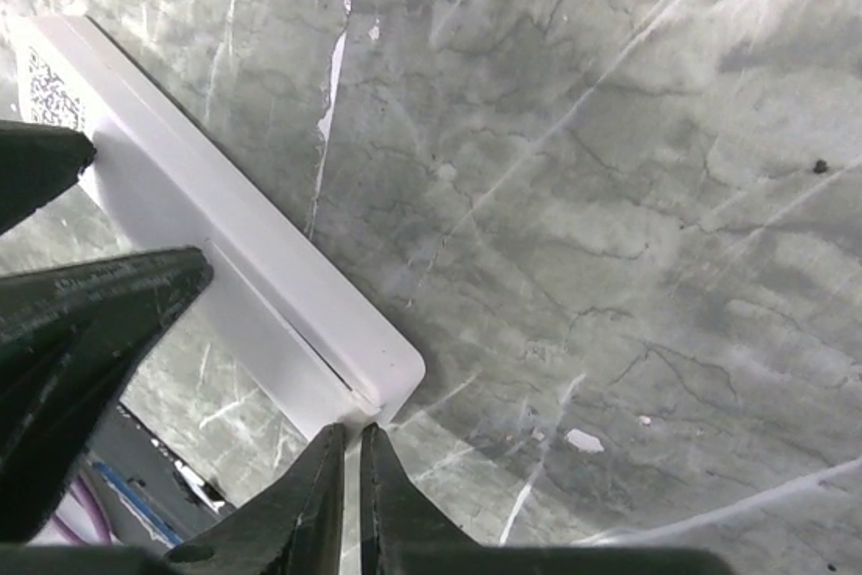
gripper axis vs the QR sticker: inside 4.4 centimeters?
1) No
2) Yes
1) No
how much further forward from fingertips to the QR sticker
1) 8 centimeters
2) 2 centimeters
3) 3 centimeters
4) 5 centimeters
1) 8 centimeters
